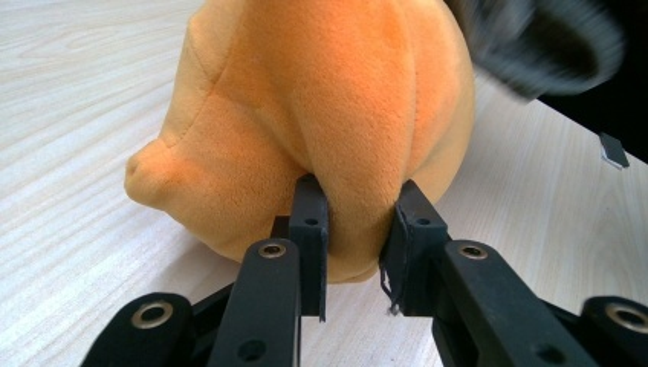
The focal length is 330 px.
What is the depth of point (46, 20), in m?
0.225
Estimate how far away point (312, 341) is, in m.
0.145
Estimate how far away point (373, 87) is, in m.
0.080
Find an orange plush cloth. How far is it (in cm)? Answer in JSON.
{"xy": [323, 90], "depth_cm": 8.0}
